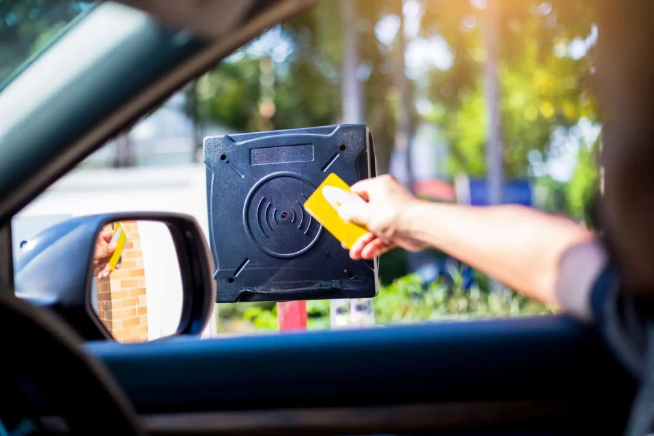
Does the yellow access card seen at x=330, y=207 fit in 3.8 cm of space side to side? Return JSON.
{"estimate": false}

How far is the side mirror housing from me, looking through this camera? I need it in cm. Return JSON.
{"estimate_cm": 120.7}

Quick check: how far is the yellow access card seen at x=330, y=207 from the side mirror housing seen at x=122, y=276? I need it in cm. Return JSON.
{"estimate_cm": 25.0}

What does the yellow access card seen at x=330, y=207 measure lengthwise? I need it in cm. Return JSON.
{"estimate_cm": 7.8}

